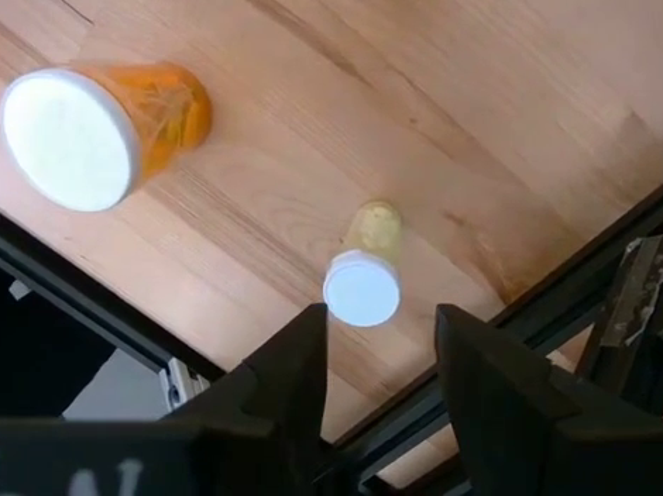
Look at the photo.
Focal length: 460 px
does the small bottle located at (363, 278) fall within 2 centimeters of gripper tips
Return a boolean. False
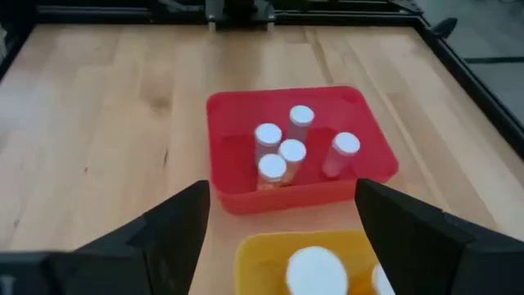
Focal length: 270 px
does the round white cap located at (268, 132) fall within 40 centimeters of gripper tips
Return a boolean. True
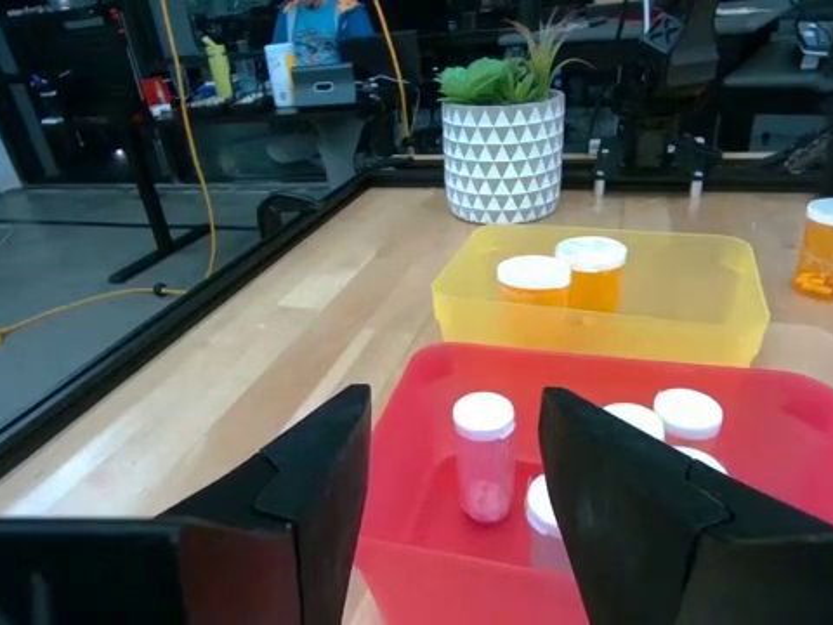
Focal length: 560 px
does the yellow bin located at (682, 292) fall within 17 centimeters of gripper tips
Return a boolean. False
